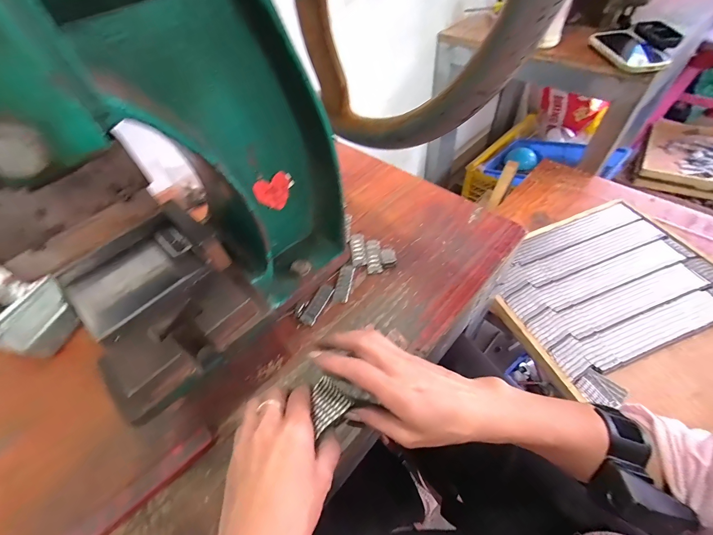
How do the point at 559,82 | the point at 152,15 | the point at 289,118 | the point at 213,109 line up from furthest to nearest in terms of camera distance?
1. the point at 559,82
2. the point at 289,118
3. the point at 213,109
4. the point at 152,15

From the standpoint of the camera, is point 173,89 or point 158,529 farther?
point 158,529

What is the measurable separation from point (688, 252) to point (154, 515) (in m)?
0.880

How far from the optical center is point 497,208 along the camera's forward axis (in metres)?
0.764

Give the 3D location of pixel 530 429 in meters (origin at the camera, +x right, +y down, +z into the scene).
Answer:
(0.137, 0.127, 0.248)

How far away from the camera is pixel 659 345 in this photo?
497 mm

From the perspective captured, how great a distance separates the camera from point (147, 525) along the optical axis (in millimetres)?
257

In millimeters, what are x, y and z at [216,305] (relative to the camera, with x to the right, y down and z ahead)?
(-119, 32, 266)

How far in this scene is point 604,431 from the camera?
262 mm

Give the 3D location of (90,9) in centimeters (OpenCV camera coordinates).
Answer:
(-13.9, -13.5, 16.4)

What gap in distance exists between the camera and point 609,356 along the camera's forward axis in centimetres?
48.5

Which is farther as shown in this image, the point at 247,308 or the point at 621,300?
the point at 621,300

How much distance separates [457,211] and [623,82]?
1.760ft

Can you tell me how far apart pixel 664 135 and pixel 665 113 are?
1.889ft

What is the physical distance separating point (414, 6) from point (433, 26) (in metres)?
0.070

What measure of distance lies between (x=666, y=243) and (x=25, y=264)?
893 mm

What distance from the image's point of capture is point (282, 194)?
0.343 m

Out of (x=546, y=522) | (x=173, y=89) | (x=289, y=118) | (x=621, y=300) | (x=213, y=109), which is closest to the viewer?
(x=173, y=89)

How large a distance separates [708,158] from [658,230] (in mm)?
1042

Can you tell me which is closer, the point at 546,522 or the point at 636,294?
the point at 546,522

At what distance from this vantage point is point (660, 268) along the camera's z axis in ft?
1.896

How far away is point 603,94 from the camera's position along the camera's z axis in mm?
686

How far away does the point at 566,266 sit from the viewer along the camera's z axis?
59.7 cm
